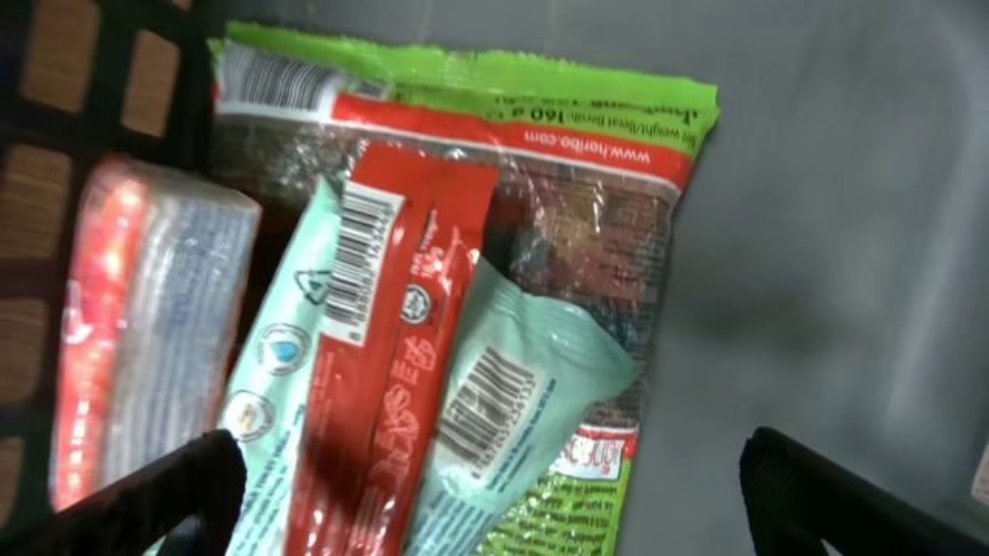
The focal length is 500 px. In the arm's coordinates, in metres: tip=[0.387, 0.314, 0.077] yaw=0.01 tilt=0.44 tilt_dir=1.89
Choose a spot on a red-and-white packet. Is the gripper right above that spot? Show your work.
Red-and-white packet: pixel (399, 179)
Going straight down, the gripper lands at: (499, 435)
Gap right in the image: about -0.021 m
Gap up in the image: about 0.054 m
Image right, in the arm's axes = (cos(yaw), sin(yaw)) = (cos(0.01), sin(0.01)) = (1.000, 0.010)
Image up, in the arm's axes = (-sin(yaw), cos(yaw)) = (-0.010, 1.000)
Move = gap right * image right + gap up * image up = -0.021 * (1.000, 0.010) + 0.054 * (-0.010, 1.000) = (-0.022, 0.054) m
Goal = tip + move = (0.387, 0.314) + (-0.022, 0.054) = (0.365, 0.368) m
Length of the move = sqrt((-0.022)^2 + 0.054^2) = 0.058 m
Lined up (within 0.02 m)? 0.058 >= 0.02, so no
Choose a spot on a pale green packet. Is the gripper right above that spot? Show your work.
Pale green packet: pixel (263, 416)
Going straight down, the gripper lands at: (499, 435)
Gap right in the image: about -0.056 m
Gap up in the image: about 0.000 m
Image right, in the arm's axes = (cos(yaw), sin(yaw)) = (cos(0.01), sin(0.01)) = (1.000, 0.010)
Image up, in the arm's axes = (-sin(yaw), cos(yaw)) = (-0.010, 1.000)
Move = gap right * image right + gap up * image up = -0.056 * (1.000, 0.010) + 0.000 * (-0.010, 1.000) = (-0.056, -0.001) m
Goal = tip + move = (0.387, 0.314) + (-0.056, -0.001) = (0.331, 0.313) m
Length of the move = sqrt((-0.056)^2 + (-0.001)^2) = 0.056 m
Lined up (within 0.02 m)? 0.056 >= 0.02, so no
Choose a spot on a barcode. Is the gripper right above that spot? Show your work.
Barcode: pixel (368, 207)
Going straight down, the gripper lands at: (499, 435)
Gap right in the image: about -0.028 m
Gap up in the image: about 0.048 m
Image right, in the arm's axes = (cos(yaw), sin(yaw)) = (cos(0.01), sin(0.01)) = (1.000, 0.010)
Image up, in the arm's axes = (-sin(yaw), cos(yaw)) = (-0.010, 1.000)
Move = gap right * image right + gap up * image up = -0.028 * (1.000, 0.010) + 0.048 * (-0.010, 1.000) = (-0.028, 0.048) m
Goal = tip + move = (0.387, 0.314) + (-0.028, 0.048) = (0.359, 0.362) m
Length of the move = sqrt((-0.028)^2 + 0.048^2) = 0.056 m
Lined up (within 0.02 m)? 0.056 >= 0.02, so no
